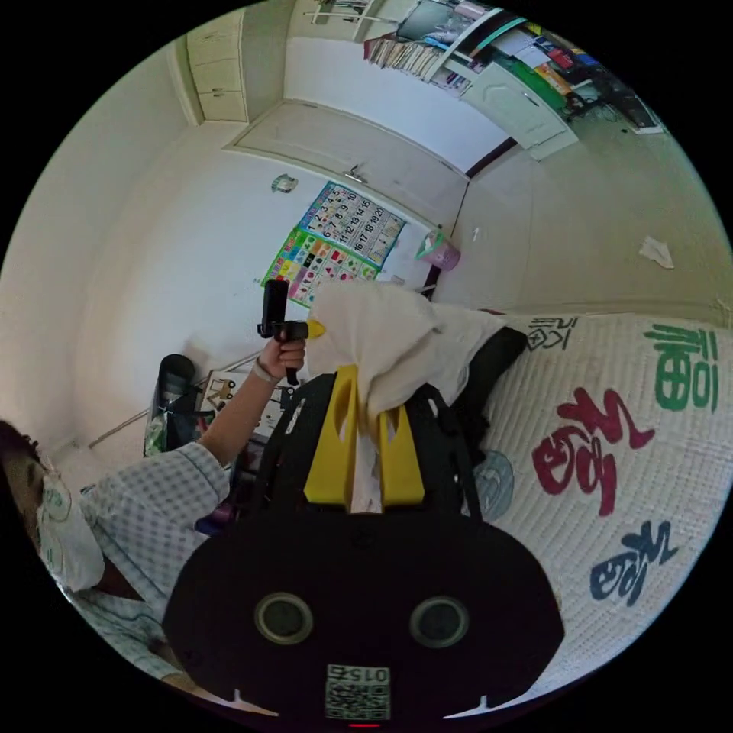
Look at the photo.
Can you tell if point (385, 276) is closer to the camera than point (505, 369)? Reply YES or NO.
Answer:
NO
Depth reading at point (372, 266), in m? Roughly is fine.
Answer:
1.3 meters
How far off is point (208, 269) from whoever took this picture, in m? Roughly is fine.
Answer:
1.0 meters
Measure the straight-line distance from point (372, 266) to point (208, 269). (in m) Roughly is fine.
Answer:
1.1 meters
What is the true 3D distance from point (356, 258) to point (408, 188), in m? Roughly is fine.
Answer:
0.8 meters
what depth is point (356, 258) at
(in m) Roughly is fine.
Answer:
1.2 meters
Please report the distance between the lens and point (379, 249). (in m) Roughly is fine.
Answer:
1.3 meters
What distance is point (408, 188) from the camera at, in m? Roughly is fine.
Answer:
1.3 meters
